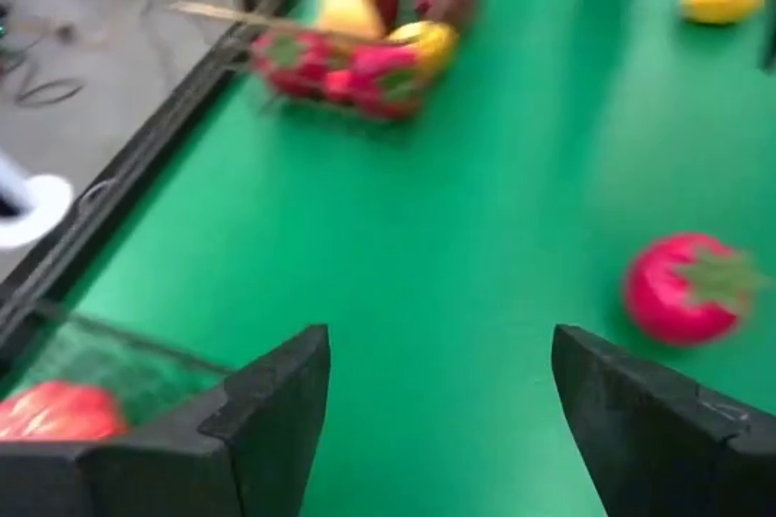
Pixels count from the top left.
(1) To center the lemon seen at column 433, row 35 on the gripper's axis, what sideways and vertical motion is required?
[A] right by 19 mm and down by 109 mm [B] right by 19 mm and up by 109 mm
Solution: B
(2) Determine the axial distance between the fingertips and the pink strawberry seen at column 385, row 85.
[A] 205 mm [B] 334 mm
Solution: B
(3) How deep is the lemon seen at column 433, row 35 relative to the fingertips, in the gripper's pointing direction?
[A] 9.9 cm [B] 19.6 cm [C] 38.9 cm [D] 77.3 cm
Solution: C
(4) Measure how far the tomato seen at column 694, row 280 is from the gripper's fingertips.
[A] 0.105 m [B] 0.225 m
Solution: B
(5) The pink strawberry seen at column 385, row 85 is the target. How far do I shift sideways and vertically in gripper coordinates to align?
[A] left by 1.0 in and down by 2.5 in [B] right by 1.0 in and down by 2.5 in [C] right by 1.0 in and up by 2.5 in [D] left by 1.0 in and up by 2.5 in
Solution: D
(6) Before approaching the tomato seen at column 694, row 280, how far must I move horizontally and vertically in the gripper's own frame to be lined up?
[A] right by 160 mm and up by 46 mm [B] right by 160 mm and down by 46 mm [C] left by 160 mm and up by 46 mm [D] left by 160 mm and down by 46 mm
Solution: B
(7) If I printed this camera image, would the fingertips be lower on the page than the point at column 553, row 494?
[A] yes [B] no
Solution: B
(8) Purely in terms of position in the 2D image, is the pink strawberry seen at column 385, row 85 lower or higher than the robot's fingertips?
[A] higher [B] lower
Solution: A
